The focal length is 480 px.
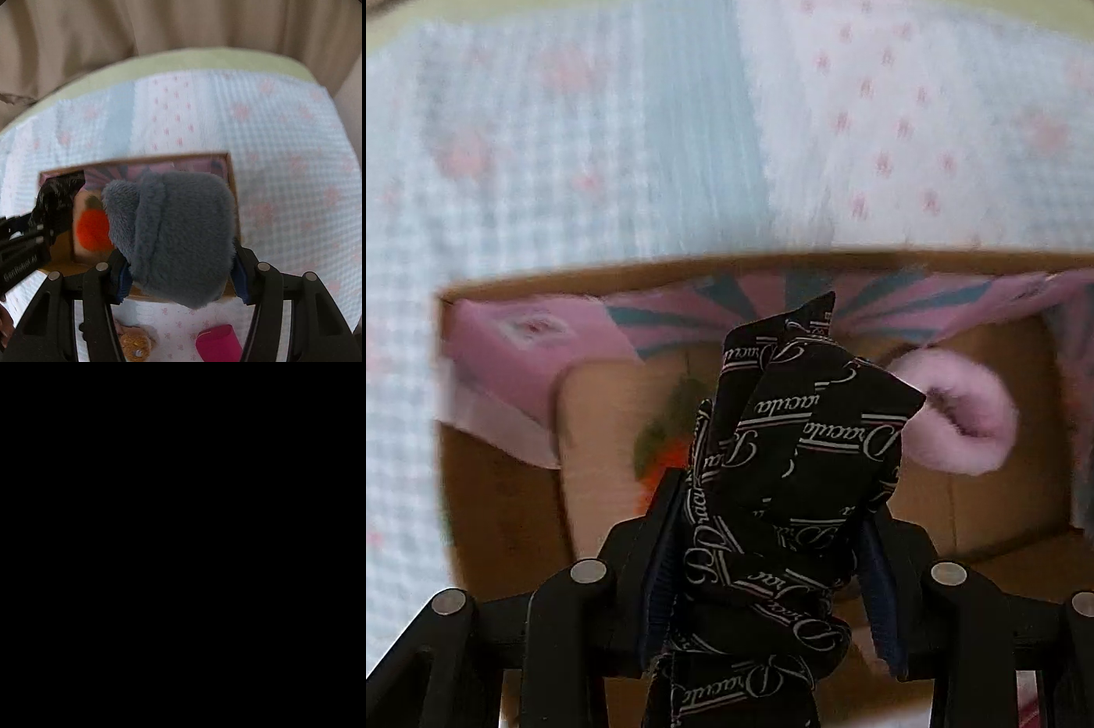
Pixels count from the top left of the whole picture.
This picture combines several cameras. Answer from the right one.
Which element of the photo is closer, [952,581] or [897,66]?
[952,581]

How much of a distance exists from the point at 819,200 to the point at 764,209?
0.110 feet

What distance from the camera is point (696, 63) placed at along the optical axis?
0.280 m

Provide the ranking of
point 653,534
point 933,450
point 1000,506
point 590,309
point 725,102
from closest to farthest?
1. point 653,534
2. point 590,309
3. point 933,450
4. point 1000,506
5. point 725,102

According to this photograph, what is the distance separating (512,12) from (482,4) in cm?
5.0

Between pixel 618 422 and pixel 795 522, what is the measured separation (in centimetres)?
16.8

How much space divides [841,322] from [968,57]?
270 mm

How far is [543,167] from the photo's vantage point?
0.265m

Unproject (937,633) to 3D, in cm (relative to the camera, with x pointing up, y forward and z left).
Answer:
(-4.2, 6.2, -3.2)

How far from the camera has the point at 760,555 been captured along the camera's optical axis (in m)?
0.087

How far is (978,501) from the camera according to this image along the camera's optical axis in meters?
0.240

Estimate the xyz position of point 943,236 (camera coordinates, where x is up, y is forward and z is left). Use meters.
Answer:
(0.079, 0.266, -0.129)

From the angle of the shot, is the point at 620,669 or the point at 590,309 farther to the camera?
the point at 590,309

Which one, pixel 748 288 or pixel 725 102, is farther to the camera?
pixel 725 102

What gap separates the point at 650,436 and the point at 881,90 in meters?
0.269

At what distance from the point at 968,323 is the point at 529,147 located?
0.921 feet

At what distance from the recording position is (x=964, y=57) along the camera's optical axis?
0.288 meters

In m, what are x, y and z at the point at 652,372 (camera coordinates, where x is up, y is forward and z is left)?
(-0.004, 0.245, 0.040)

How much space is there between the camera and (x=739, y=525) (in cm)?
8.9

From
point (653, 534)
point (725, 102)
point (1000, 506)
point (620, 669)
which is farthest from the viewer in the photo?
point (725, 102)

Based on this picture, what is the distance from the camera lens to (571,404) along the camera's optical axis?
0.792 ft

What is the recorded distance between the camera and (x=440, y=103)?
26.5cm

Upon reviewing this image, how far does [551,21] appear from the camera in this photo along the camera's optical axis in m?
0.286
